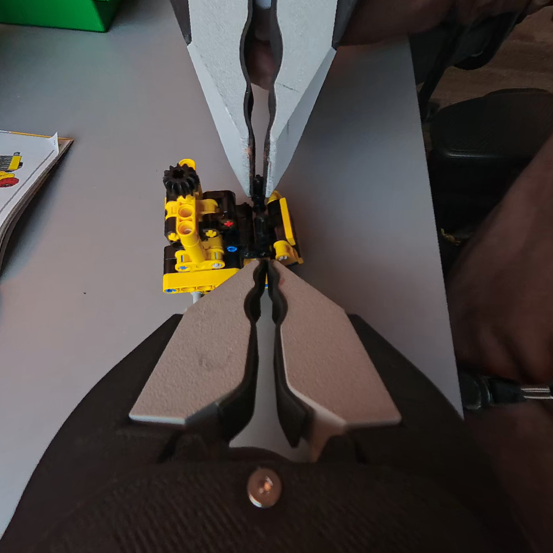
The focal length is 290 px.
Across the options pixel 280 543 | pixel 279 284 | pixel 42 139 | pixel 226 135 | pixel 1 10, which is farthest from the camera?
pixel 1 10

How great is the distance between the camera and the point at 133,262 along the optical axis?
0.577ft

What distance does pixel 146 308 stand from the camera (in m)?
0.164

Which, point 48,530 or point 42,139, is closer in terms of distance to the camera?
point 48,530

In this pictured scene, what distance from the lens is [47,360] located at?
0.491 ft

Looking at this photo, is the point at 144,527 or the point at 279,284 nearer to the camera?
the point at 144,527

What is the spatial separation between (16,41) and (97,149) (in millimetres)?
159

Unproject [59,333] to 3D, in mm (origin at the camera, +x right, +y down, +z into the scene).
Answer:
(-122, 32, 155)

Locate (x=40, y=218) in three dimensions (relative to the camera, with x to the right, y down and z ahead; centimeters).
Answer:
(-15.6, -3.8, 18.5)

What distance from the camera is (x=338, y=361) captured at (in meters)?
0.078

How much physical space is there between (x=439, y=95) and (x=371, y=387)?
1678 millimetres

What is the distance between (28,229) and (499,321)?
13.14 inches

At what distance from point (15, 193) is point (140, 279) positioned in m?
0.099

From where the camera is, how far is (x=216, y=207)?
13.9 cm

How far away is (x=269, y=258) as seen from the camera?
0.485ft

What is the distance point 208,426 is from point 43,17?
0.379 metres

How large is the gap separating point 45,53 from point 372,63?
0.286 meters

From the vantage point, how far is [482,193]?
339 millimetres

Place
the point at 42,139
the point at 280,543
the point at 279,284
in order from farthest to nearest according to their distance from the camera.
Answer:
the point at 42,139
the point at 279,284
the point at 280,543

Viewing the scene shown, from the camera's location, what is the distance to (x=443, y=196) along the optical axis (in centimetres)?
35.2

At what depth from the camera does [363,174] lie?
0.213 meters

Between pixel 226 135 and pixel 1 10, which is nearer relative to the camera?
pixel 226 135

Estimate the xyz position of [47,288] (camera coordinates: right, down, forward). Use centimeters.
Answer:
(-13.7, 0.7, 16.6)
